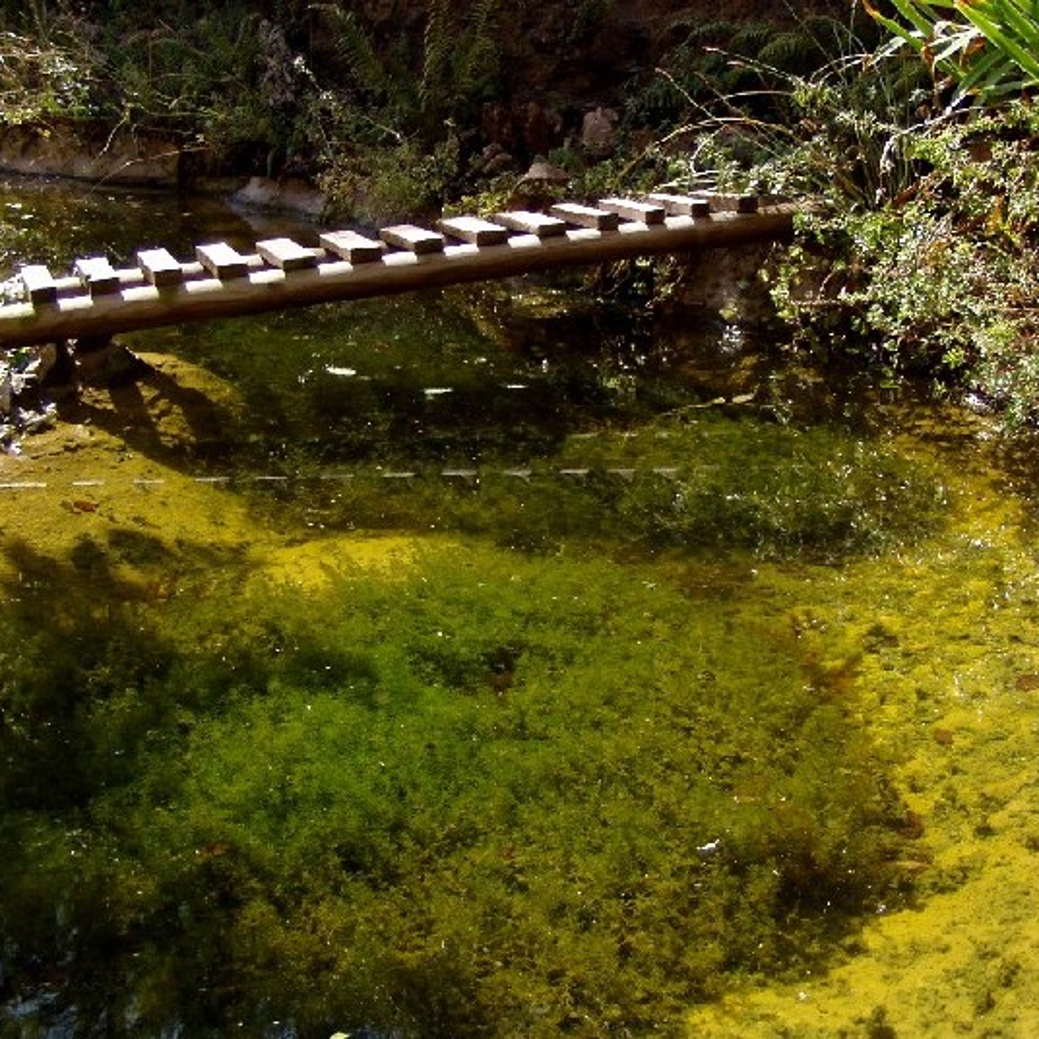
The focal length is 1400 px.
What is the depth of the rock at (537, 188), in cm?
731.6
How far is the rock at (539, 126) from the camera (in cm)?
810.9
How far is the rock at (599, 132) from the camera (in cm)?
792.6
